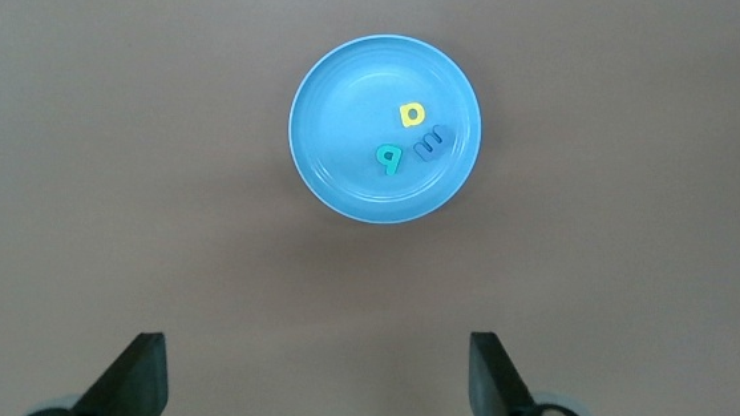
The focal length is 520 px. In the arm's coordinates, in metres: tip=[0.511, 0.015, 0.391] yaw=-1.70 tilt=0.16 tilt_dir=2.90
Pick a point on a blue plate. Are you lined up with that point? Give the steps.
Blue plate: at (384, 117)
Going straight down, the gripper lands at: (348, 119)
Gap right in the picture ≈ 0.037 m
Gap up in the picture ≈ 0.001 m
Picture right, in the arm's axes = (cos(yaw), sin(yaw)) = (cos(-1.70), sin(-1.70)) = (-0.129, -0.992)
Picture up, in the arm's axes = (-sin(yaw), cos(yaw)) = (0.992, -0.129)
Move = gap right · picture right + gap up · picture up = 0.037 · (-0.129, -0.992) + 0.001 · (0.992, -0.129) = (-0.004, -0.037) m
New position = tip + move = (0.511, 0.015) + (-0.004, -0.037) = (0.507, -0.022) m
Length of the move = √((-0.004)² + (-0.037)²) = 0.037 m
Lined up (within 0.02 m)? 0.037 ≥ 0.02, so no
